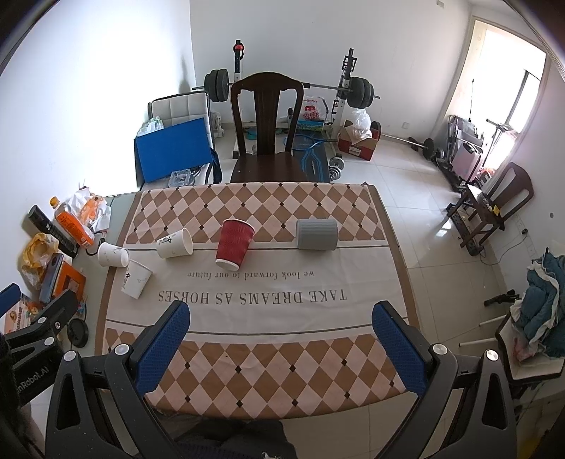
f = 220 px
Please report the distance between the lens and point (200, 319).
The depth is 48.2 cm.
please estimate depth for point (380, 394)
39.1 cm from the camera.
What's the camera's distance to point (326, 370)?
The depth is 43.1 cm.
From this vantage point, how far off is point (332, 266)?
Maybe 58.1 cm.
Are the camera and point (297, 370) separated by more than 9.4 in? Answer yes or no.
Yes
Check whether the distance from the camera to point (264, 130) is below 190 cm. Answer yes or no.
Yes
